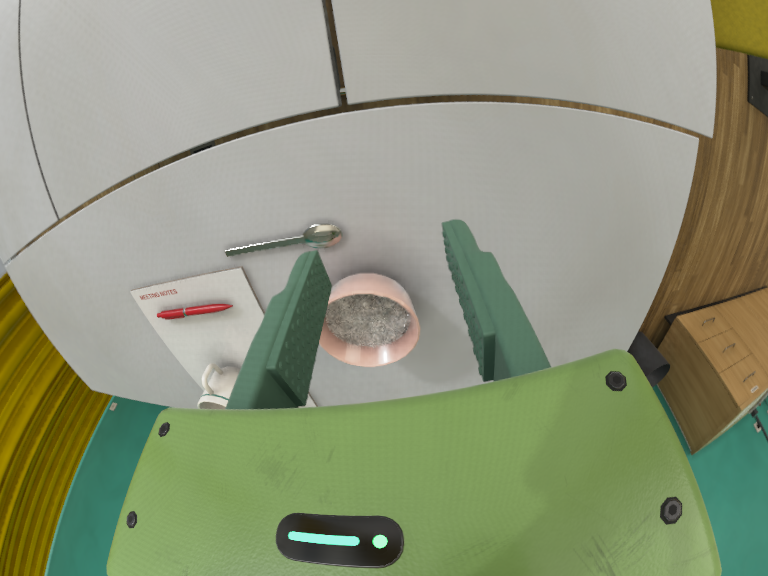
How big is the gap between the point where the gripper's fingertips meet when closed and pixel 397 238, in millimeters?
134

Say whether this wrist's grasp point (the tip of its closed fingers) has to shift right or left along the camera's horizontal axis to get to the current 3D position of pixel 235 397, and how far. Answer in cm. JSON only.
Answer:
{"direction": "left", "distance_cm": 4.1}

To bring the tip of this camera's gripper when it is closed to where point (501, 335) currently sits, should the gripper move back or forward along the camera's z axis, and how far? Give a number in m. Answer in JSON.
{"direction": "back", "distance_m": 0.076}

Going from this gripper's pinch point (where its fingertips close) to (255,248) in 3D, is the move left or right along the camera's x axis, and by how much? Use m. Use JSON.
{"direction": "left", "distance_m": 0.128}

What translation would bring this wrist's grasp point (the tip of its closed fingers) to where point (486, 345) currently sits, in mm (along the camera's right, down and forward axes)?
(27, 35, -71)

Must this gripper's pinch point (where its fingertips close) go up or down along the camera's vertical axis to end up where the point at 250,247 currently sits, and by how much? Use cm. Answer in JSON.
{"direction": "up", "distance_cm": 2.1}

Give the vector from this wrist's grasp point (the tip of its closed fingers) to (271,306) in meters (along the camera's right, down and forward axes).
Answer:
(-0.042, 0.027, -0.040)

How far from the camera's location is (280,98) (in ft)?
0.65

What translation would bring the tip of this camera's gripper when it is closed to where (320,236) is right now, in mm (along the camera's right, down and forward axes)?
(-59, -28, 123)

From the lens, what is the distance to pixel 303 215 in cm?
26.2

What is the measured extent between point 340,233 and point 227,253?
0.12 metres

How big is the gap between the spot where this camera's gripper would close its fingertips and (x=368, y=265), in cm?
15.0

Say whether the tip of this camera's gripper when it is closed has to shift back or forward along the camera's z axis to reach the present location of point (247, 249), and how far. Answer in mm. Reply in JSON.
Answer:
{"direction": "forward", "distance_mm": 132}

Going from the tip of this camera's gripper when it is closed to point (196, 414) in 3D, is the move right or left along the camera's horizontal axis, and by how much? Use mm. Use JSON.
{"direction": "left", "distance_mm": 43}

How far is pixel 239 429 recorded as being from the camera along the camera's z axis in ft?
0.16

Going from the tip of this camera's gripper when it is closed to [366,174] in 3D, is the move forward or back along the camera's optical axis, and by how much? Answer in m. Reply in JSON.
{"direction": "forward", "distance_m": 0.095}

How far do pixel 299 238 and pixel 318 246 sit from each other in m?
0.02

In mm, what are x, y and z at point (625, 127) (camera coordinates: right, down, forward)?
(238, -158, 193)

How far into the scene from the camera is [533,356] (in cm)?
6.1
